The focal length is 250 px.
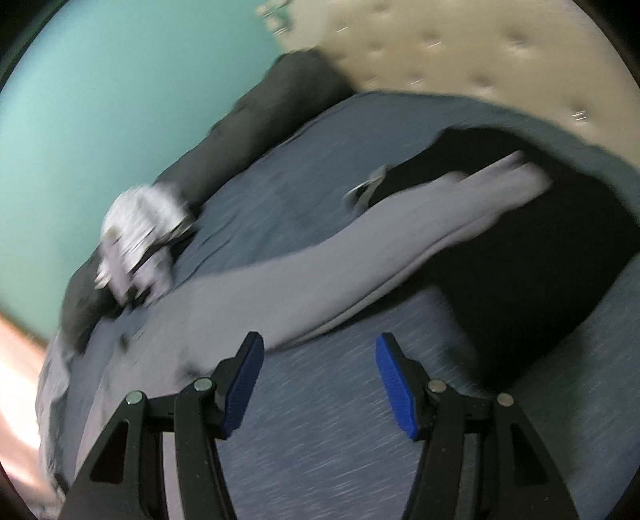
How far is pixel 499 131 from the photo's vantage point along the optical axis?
7.49 inches

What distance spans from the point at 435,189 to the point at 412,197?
0.083 ft

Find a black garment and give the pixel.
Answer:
(539,260)

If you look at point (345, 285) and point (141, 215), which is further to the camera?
point (141, 215)

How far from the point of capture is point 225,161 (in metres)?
0.70

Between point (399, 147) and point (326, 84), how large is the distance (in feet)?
1.45

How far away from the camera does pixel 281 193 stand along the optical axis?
1.655ft

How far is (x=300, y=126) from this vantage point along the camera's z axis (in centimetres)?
69.2

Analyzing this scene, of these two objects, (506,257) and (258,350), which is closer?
(258,350)

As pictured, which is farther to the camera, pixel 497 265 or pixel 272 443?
pixel 272 443

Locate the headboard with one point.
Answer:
(459, 48)

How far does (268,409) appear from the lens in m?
0.24

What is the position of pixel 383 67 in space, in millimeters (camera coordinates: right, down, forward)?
(162, -535, 450)

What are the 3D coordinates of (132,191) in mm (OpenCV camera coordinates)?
(-719, -316, 698)

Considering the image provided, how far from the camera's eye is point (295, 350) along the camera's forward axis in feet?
0.86

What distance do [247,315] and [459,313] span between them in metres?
0.26

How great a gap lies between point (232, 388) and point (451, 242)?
19.1 cm

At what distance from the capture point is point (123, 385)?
40.3 cm

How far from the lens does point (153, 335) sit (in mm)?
428
